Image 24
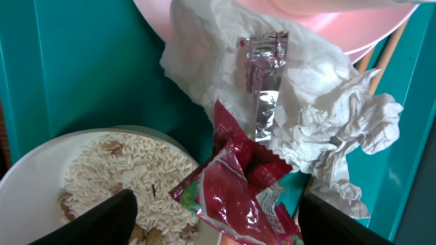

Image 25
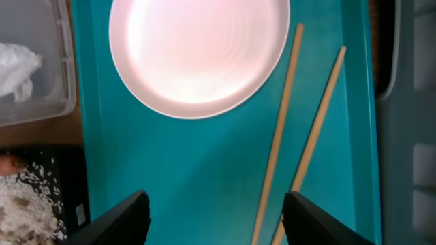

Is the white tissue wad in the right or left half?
left
